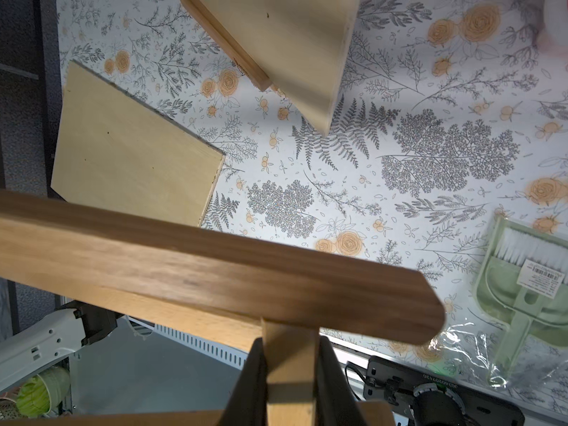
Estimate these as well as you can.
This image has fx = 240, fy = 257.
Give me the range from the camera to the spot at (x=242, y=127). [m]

Roughly 0.417 meters from the viewpoint.

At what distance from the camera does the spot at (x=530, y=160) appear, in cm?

It's about 27.8 centimeters away.

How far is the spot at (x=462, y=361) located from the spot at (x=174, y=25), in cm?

They're about 69.8 centimeters apart.

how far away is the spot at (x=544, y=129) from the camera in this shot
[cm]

Depth: 27.1 centimeters.

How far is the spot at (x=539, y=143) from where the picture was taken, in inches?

Depth: 10.8 inches.

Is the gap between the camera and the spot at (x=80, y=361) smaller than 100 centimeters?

Yes.

